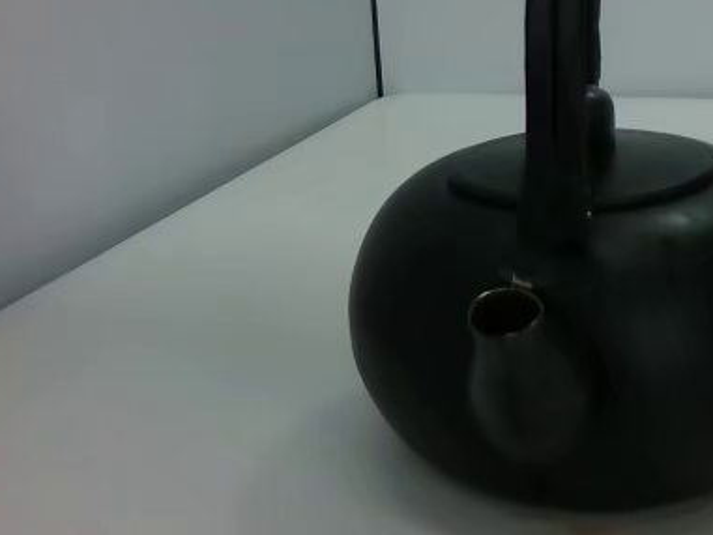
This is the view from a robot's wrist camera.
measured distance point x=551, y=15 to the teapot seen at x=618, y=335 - 79 mm
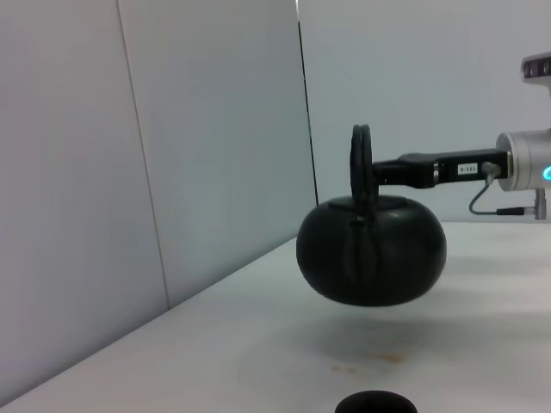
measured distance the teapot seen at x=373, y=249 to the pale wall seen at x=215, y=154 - 372 mm
